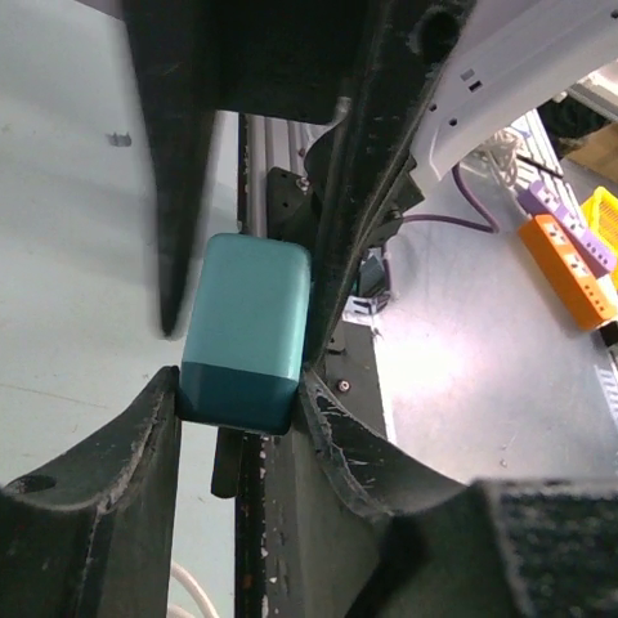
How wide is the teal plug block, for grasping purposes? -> Around 1.0 in, I'd say.
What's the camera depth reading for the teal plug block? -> About 4.9 in.
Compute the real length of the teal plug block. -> Roughly 1.7 in at its longest.
